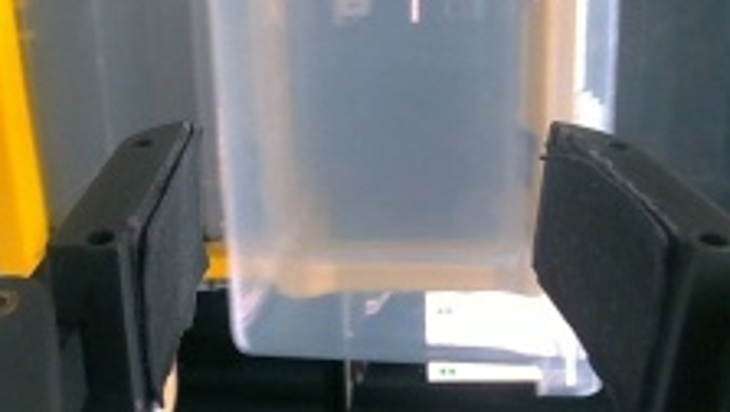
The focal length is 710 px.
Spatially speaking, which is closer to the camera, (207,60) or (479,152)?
(479,152)

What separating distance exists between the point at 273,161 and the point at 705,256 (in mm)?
108

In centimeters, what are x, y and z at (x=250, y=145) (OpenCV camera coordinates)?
(-2.7, -1.4, 16.3)

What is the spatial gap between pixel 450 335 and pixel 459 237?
23mm

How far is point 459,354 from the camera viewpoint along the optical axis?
168mm

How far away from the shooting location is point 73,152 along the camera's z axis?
0.250 m

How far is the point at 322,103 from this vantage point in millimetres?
166

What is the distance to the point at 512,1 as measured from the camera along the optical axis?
15.8 centimetres

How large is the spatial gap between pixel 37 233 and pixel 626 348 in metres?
0.224

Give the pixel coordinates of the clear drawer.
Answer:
[391,96]

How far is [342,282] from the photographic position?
0.173 metres

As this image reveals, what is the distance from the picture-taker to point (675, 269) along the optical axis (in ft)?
0.255

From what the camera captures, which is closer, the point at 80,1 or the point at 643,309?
the point at 643,309

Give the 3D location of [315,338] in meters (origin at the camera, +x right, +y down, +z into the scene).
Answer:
(-0.012, 0.031, 0.172)

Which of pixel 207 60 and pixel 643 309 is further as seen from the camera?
pixel 207 60

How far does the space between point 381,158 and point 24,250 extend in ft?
0.495

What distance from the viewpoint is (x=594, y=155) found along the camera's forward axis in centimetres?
9.4

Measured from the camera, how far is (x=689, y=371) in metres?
0.080
